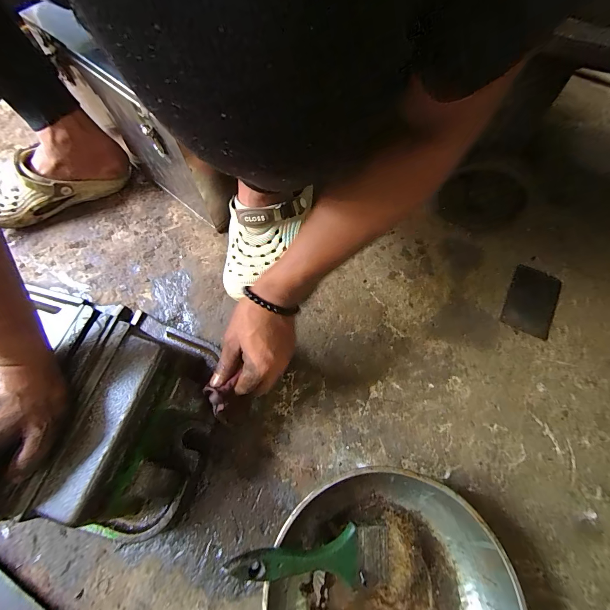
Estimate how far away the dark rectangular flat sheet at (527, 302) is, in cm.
48.6
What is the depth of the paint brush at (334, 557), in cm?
31.6
